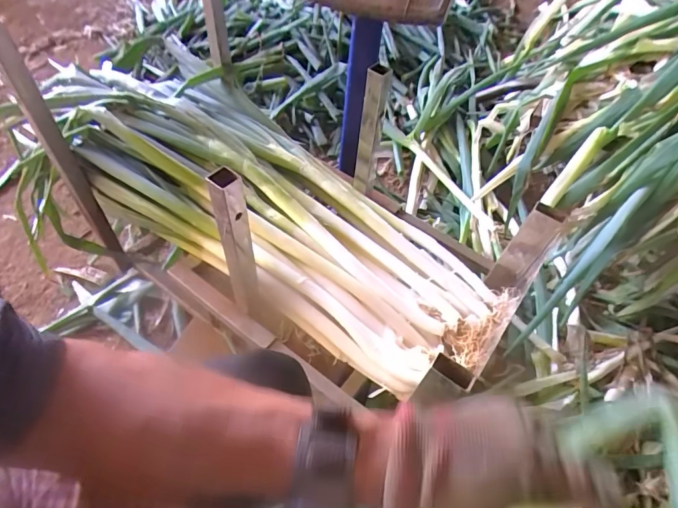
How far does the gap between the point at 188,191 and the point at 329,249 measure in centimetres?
23.7

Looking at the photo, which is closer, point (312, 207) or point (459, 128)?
point (312, 207)

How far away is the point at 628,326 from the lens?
987 mm

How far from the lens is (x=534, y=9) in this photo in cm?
211.5

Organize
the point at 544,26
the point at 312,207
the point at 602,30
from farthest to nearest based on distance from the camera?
the point at 544,26
the point at 602,30
the point at 312,207

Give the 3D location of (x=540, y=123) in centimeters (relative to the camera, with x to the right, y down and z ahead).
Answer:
(43.6, -28.5, 91.8)

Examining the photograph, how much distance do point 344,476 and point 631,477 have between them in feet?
2.481

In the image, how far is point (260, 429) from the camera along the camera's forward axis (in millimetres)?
256

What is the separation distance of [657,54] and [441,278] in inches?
28.71

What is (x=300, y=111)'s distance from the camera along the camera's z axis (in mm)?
1407

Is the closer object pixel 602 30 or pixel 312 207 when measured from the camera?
pixel 312 207

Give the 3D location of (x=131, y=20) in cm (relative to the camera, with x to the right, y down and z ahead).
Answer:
(-93.8, -105.4, 190.8)

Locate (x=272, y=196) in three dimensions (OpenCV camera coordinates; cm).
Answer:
(-9.7, -8.4, 61.8)

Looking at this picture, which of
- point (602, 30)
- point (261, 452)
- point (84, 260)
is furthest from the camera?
point (602, 30)

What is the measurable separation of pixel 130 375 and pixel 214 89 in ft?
2.365

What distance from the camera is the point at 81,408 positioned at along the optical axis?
0.258m

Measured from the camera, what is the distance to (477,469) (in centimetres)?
22.7

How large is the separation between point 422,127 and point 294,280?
34.77 inches

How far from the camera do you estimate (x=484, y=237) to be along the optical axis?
3.557ft

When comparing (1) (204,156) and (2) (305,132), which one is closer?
(1) (204,156)

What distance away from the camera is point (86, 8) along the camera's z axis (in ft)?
6.884

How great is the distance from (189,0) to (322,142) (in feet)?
4.116

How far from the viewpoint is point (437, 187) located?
1191 mm
